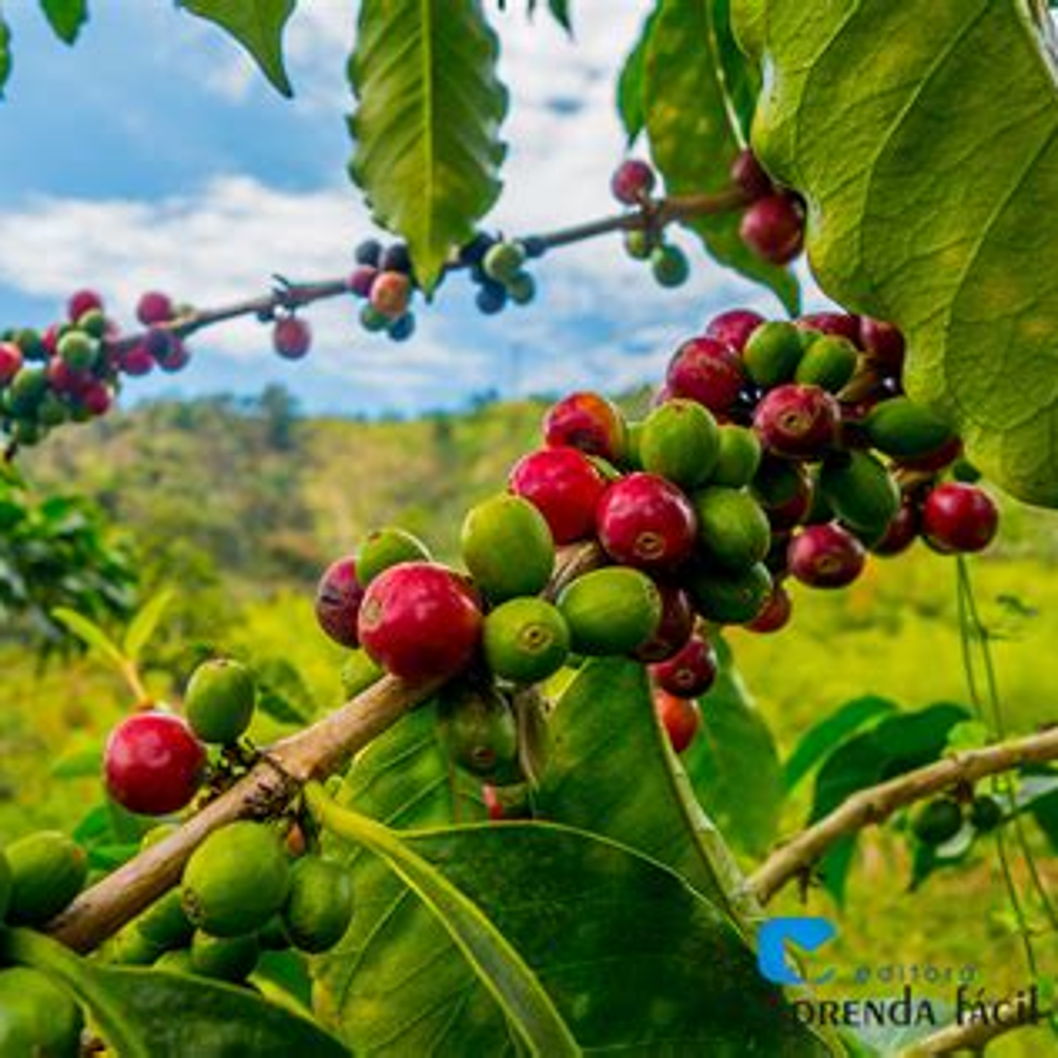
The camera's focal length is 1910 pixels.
Prompt: What width must the gripper clear to close on the green coffee cherry at 236,878 in centimetres? Tell me briefly.
Response: Best guess: 1.2 centimeters.

Prompt: Can you estimate how far the green coffee cherry at 236,878 is from the coffee cherry at 420,621 in centimetres? Tell me briefly.
Response: About 4.0 centimeters.

Prompt: How far back from the lens is the green coffee cherry at 236,878 in centimetres? Tell me briefly.
Response: It's 21.8 centimeters away.

Prompt: depth from camera for the coffee cherry at 420,621
I need it in centimetres. Tell me briefly.
Response: 23.5 centimeters, roughly.

